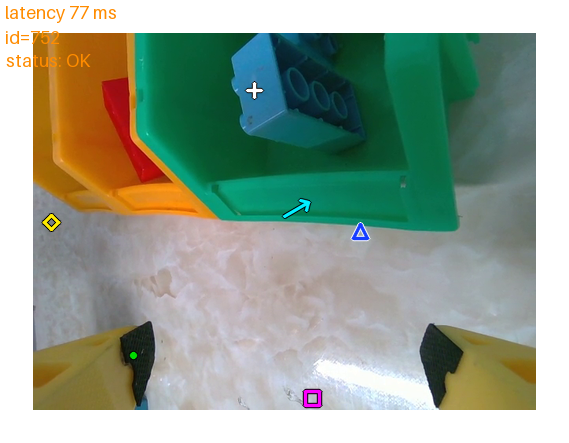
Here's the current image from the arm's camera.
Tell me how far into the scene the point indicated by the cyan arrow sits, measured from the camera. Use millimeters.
About 132 millimeters
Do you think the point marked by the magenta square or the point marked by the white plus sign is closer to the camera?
The point marked by the white plus sign
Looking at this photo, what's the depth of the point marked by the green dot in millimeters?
About 84 millimeters
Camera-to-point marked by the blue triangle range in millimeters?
About 159 millimeters
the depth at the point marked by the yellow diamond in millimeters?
About 505 millimeters
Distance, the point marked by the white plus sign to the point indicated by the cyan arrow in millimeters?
About 49 millimeters
